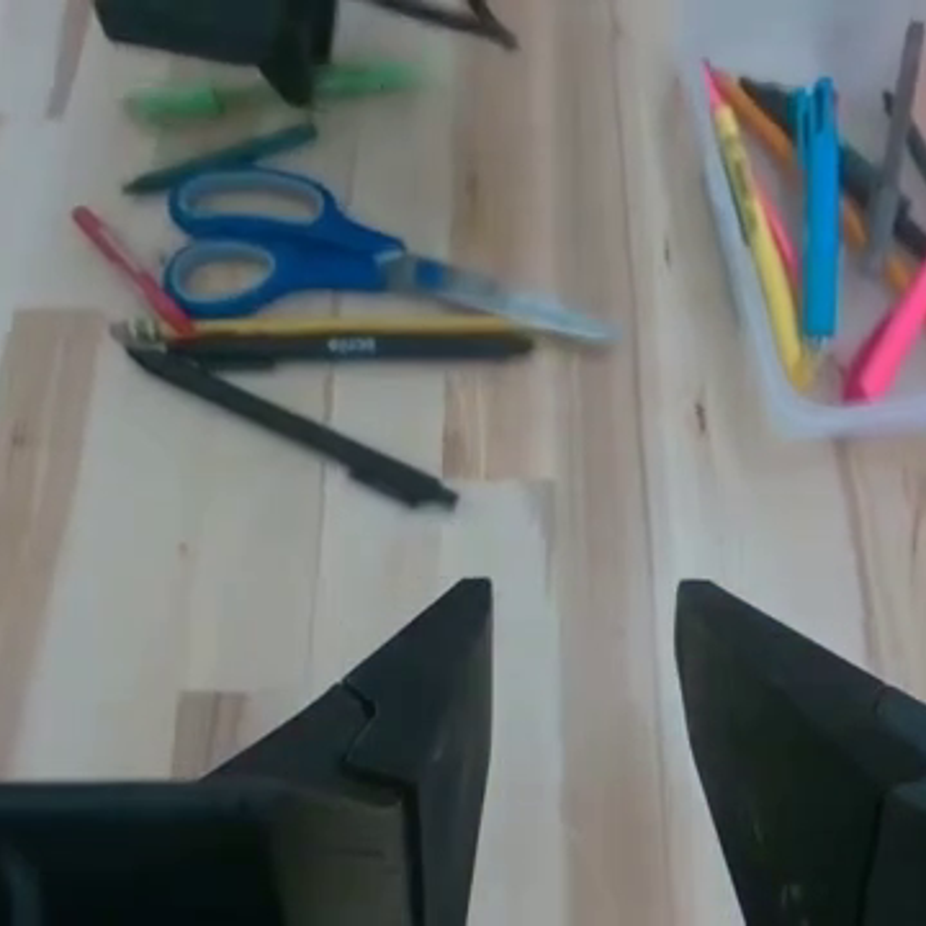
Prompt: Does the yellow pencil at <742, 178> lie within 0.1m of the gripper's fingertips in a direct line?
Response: No.

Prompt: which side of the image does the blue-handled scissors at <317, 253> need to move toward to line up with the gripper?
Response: right

